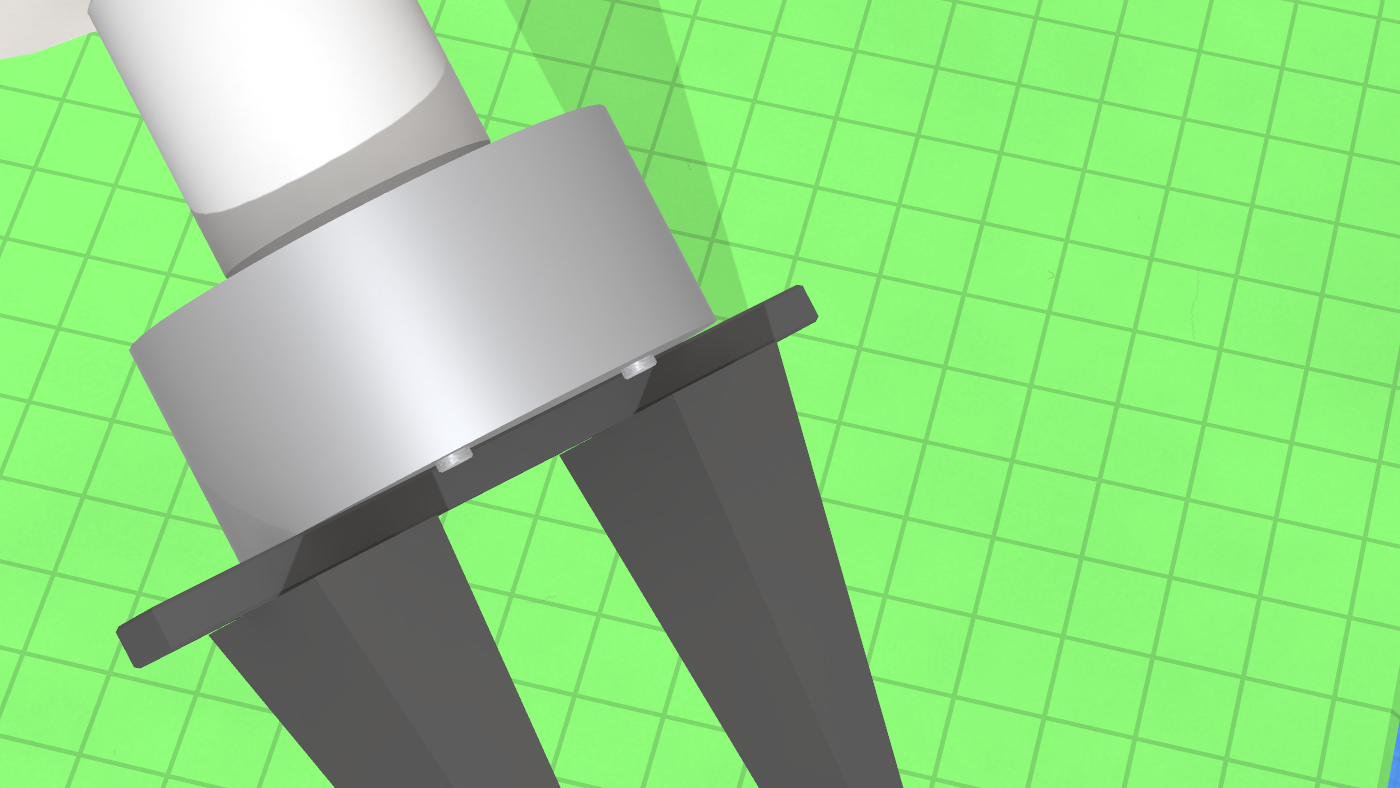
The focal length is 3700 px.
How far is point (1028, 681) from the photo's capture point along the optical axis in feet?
2.267

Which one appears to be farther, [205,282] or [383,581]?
[205,282]

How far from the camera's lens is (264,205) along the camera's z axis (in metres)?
0.483

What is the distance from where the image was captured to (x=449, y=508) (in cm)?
48.8

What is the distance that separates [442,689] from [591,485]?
61 mm

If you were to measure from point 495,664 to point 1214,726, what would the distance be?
0.245 meters

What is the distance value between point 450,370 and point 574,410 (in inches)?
1.67

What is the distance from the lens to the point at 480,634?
18.70 inches

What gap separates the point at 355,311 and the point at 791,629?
8.2 cm

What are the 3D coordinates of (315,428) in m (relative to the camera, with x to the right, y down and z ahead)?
(-0.049, 0.004, 0.468)

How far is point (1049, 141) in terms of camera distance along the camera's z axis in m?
0.750

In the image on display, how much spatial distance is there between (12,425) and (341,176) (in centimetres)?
25.7

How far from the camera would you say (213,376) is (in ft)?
1.556

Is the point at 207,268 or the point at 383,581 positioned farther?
the point at 207,268

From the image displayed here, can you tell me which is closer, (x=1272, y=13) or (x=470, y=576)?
(x=470, y=576)

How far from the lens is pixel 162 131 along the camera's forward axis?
49.1 centimetres

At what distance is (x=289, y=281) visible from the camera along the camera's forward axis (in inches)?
18.33

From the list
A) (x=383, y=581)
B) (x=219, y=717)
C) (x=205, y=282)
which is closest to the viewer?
(x=383, y=581)

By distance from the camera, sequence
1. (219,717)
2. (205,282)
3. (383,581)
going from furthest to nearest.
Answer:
(205,282) > (219,717) > (383,581)

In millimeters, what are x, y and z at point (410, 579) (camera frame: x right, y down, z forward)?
(-37, 24, 470)

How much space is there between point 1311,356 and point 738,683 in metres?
0.243

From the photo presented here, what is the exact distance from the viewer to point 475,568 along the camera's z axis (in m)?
0.704

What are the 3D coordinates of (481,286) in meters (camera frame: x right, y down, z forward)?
(-0.027, -0.014, 0.466)
